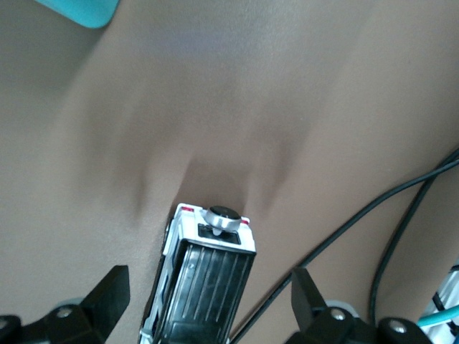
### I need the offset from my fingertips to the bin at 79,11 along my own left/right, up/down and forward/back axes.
Expressed in the hand's own frame, the displacement to the bin at 79,11 is 2.4 inches left, 5.5 inches up and 0.6 inches back.

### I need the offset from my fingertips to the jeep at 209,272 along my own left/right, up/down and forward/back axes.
Expressed in the hand's own frame, the displacement to the jeep at 209,272 is 0.1 inches left, 0.2 inches up and 0.3 inches back.

